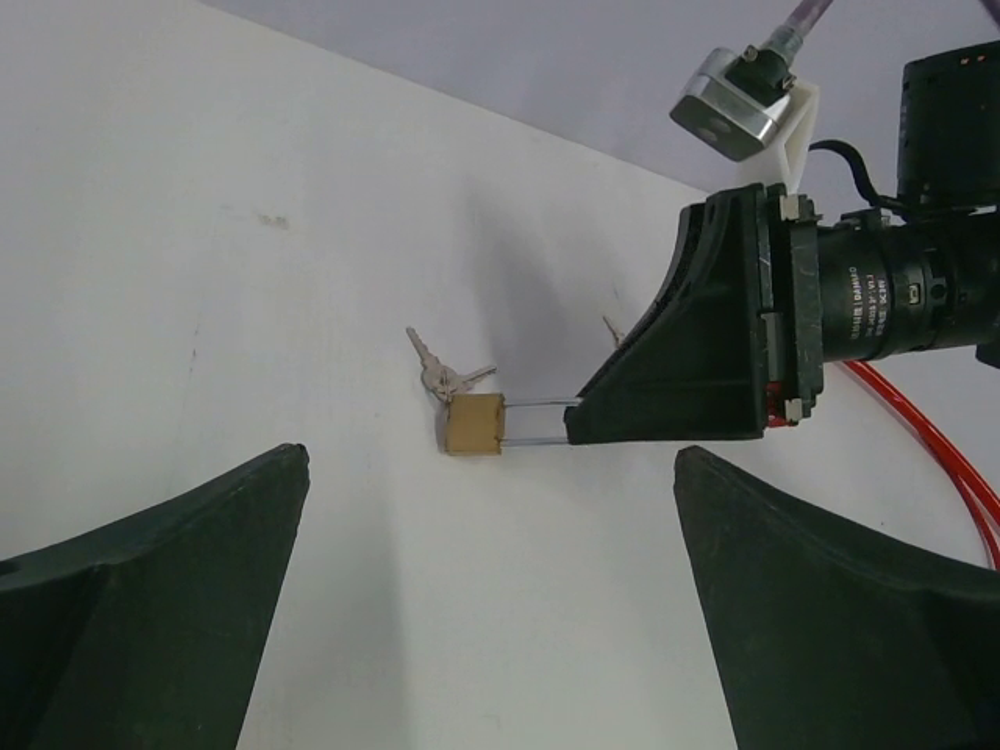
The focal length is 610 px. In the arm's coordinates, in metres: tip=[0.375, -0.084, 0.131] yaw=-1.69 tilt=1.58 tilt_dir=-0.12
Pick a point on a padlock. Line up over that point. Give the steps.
Padlock: pixel (474, 425)
Going straight down, the gripper lands at: (350, 616)
Offset right in the picture ≈ 0.042 m
Offset up in the picture ≈ 0.095 m
Picture right, in the arm's axes = (cos(yaw), sin(yaw)) = (cos(-1.69), sin(-1.69)) = (-0.119, -0.993)
Picture up, in the arm's axes = (-sin(yaw), cos(yaw)) = (0.993, -0.119)
Move = offset right × picture right + offset up × picture up = 0.042 × (-0.119, -0.993) + 0.095 × (0.993, -0.119) = (0.089, -0.053) m
Goal = tip + move = (0.375, -0.084) + (0.089, -0.053) = (0.464, -0.137) m
Length of the move = √(0.089² + (-0.053)²) = 0.104 m
Lined up already (within 0.02 m)? 0.104 ≥ 0.02, so no
